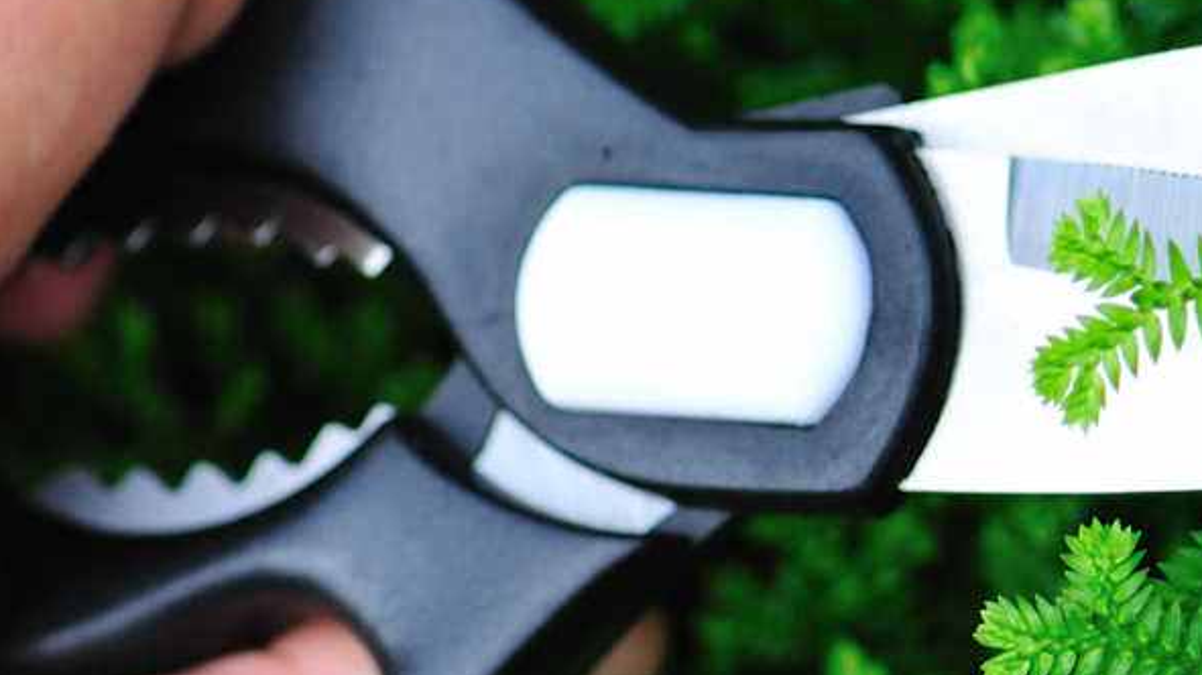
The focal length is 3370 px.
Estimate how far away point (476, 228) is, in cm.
28.4
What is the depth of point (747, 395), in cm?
27.3
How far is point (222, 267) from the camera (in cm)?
34.6
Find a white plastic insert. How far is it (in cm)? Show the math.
Pixel: (692, 303)
Edges: (517, 299), (873, 310)
Apparent span = sqrt((873 - 517)**2 + (310 - 299)**2) = 356 px
Actual span ~ 2.9 cm
Depth = focal length * actual span / apparent span = 3370 * 2.9 / 356 = 27.5 cm
